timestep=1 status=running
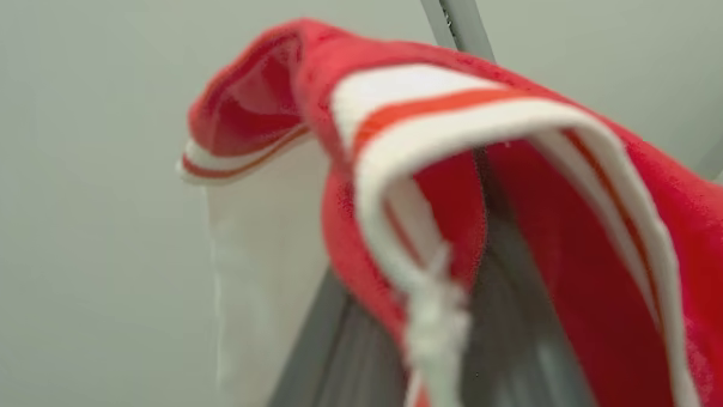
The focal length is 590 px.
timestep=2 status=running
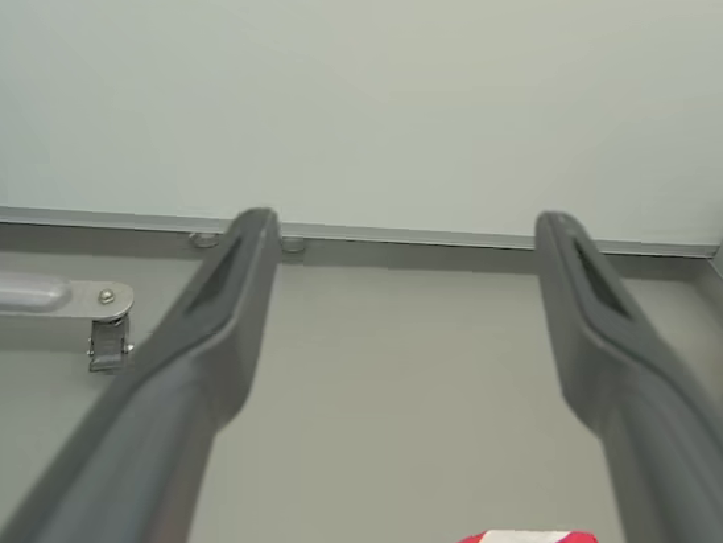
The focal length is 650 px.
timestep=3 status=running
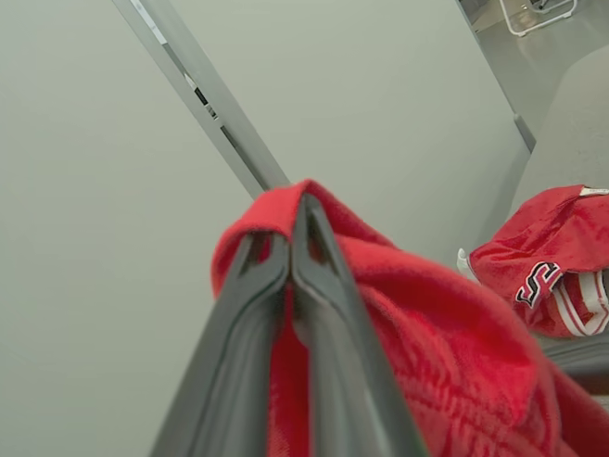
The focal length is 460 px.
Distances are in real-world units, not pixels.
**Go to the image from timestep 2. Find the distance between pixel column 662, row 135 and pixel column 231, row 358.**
72.8cm

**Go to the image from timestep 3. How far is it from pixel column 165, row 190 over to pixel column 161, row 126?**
9.6cm

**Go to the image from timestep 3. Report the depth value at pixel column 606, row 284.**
53.5cm

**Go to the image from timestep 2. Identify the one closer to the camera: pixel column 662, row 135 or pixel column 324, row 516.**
Pixel column 324, row 516

